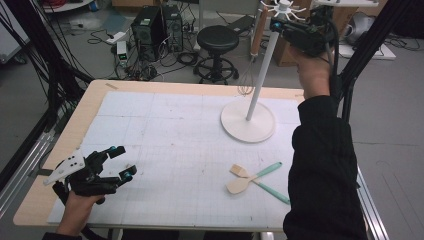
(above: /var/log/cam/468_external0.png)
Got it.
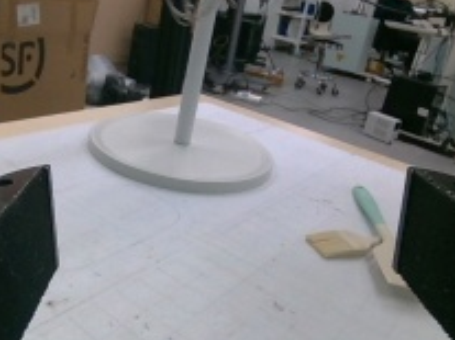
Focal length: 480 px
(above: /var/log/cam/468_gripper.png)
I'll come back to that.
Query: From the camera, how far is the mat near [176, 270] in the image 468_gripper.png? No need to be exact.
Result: 33 cm
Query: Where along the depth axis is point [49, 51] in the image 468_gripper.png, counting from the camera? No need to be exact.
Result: 183 cm
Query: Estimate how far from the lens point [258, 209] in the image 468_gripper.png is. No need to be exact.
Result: 45 cm
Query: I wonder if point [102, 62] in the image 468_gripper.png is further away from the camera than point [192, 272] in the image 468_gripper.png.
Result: Yep
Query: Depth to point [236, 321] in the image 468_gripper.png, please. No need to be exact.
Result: 30 cm
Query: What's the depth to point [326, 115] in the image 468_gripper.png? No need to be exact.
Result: 352 cm
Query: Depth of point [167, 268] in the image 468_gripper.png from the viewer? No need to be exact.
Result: 33 cm
